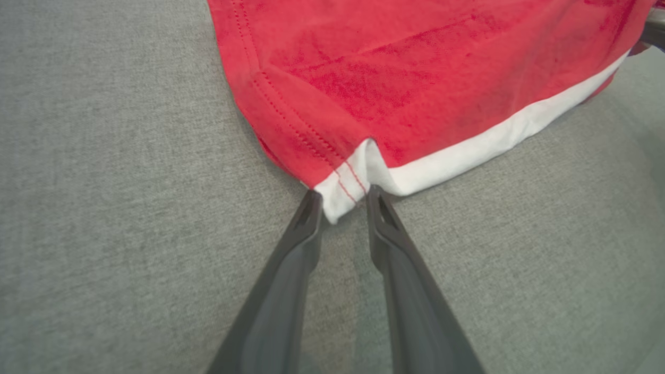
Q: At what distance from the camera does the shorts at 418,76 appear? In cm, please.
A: 13.1 centimeters.
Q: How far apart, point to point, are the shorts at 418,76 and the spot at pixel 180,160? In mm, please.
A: 119 millimeters.
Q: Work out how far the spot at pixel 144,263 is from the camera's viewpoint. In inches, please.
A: 3.4 inches.
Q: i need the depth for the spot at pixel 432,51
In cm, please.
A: 13.3 centimeters.
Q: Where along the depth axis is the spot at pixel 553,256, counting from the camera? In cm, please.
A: 12.4 centimeters.
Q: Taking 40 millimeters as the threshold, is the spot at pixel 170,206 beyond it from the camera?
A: Yes.
